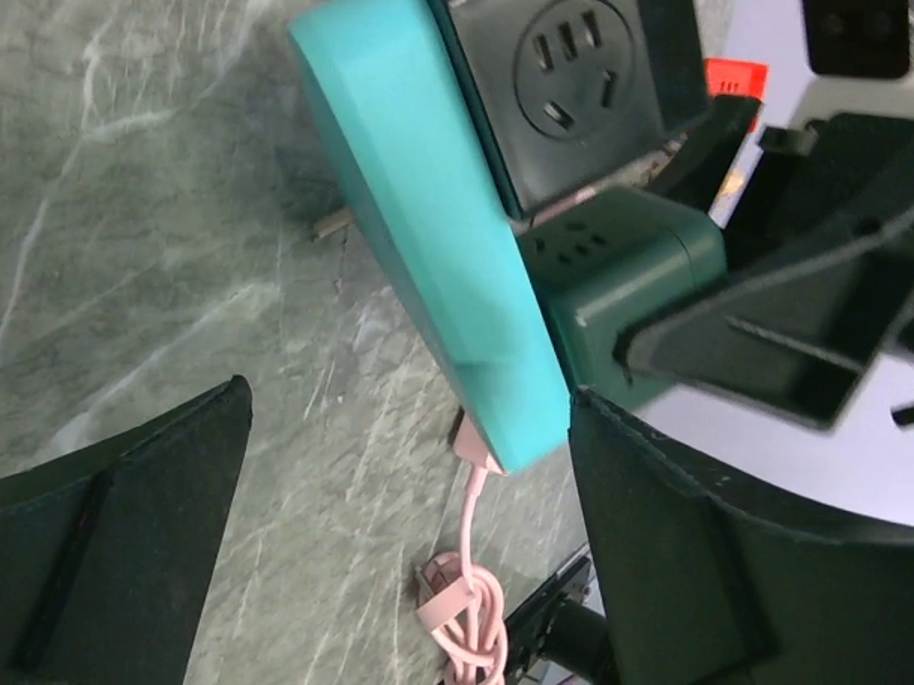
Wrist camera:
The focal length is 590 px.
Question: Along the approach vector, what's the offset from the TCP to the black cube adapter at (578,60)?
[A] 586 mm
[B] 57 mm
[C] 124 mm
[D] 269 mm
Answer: B

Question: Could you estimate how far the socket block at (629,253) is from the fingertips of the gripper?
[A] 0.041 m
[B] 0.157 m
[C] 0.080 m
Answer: C

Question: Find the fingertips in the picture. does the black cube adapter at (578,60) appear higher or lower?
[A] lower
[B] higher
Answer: B

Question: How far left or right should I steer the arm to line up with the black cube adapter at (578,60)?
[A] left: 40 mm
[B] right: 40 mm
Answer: B

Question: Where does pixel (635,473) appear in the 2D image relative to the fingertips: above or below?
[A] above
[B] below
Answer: B

